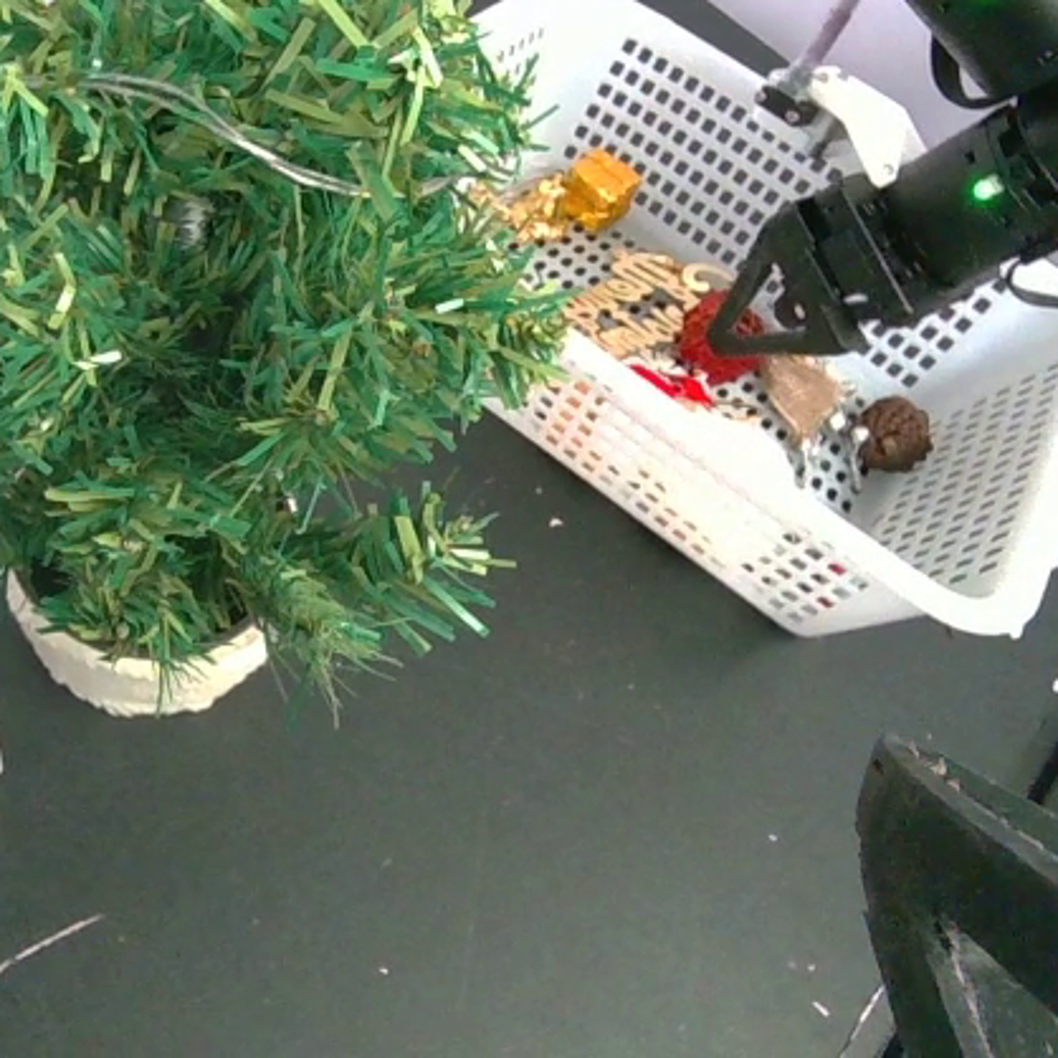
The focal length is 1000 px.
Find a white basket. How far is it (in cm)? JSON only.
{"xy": [958, 540], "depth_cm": 43.1}
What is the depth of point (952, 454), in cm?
49.4
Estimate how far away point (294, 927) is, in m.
0.343
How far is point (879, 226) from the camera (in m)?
0.411
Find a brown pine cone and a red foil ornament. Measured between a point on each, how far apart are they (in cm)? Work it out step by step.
Brown pine cone: pixel (902, 431), depth ≈ 50.9 cm
Red foil ornament: pixel (692, 348), depth ≈ 53.5 cm
Offset in the image plane ≈ 11.1 cm
Depth offset = 53.5 - 50.9 = 2.6 cm
Straight-line distance = sqrt(offset in the image plane^2 + depth offset^2) = sqrt(11.1^2 + 2.6^2) = 11.4 cm
